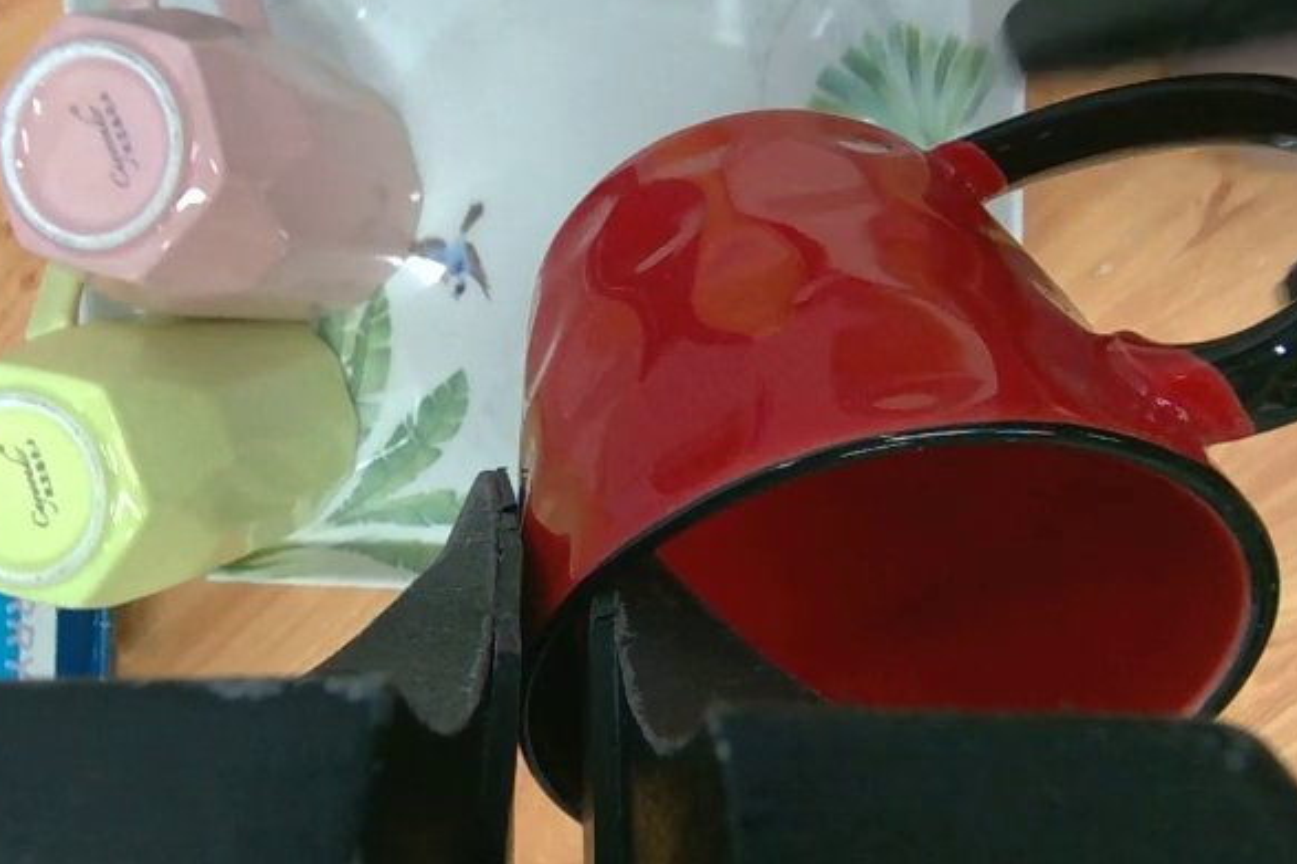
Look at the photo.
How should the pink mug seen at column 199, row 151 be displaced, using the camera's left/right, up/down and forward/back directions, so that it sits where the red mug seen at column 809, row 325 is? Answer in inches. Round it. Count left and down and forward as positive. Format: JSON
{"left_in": -4, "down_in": 2, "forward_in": -4}
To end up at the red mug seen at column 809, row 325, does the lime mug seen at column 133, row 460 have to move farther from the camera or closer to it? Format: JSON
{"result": "closer"}
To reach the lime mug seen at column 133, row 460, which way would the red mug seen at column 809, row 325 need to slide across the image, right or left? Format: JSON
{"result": "left"}
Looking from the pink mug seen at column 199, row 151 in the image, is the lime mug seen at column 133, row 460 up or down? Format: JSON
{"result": "down"}
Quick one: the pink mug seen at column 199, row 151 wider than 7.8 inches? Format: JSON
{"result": false}
